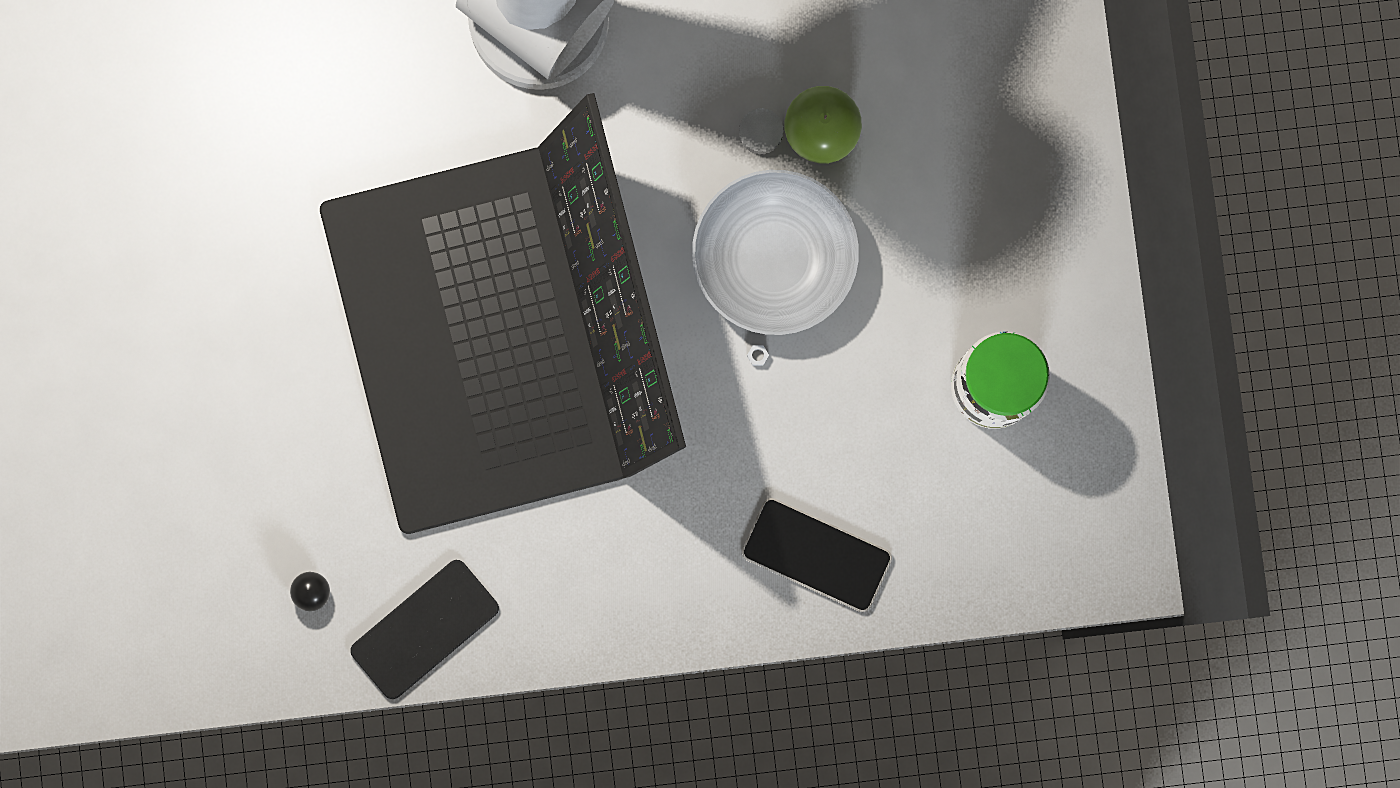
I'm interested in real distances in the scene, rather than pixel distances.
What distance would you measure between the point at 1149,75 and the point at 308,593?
3.182ft

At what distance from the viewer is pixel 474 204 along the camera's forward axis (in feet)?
10.226

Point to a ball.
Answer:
[310,591]

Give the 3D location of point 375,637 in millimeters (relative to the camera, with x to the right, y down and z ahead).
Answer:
(-326, 244, 3078)

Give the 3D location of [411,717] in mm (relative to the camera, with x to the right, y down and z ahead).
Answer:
(-377, 423, 4006)

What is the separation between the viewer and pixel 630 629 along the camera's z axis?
10.139 ft

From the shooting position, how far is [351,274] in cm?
310.8

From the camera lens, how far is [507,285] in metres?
3.109

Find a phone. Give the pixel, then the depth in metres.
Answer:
[424, 629], 3.079 metres

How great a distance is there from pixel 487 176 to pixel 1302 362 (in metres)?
1.402

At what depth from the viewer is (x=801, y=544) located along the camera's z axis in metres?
3.093

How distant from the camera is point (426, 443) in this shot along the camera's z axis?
121.77 inches

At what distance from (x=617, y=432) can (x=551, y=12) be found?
0.428m

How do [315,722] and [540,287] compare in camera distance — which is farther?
[315,722]

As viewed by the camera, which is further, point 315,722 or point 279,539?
point 315,722

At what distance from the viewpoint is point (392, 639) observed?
3078 millimetres

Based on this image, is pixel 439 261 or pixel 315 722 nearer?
pixel 439 261

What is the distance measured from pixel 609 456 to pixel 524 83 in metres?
0.389

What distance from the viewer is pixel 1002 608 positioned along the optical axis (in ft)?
10.165
